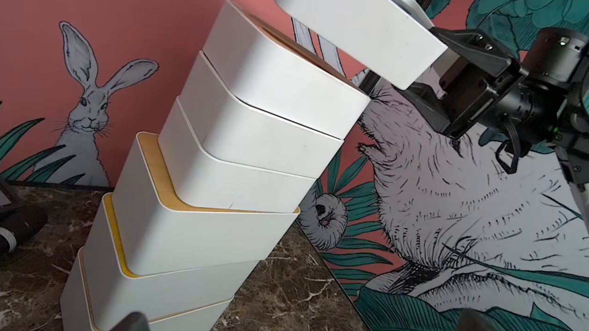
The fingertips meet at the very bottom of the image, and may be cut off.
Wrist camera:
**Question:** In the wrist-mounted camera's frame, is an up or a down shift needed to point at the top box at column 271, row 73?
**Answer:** up

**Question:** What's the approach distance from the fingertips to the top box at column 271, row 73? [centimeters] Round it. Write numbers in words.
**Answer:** twenty-three centimetres

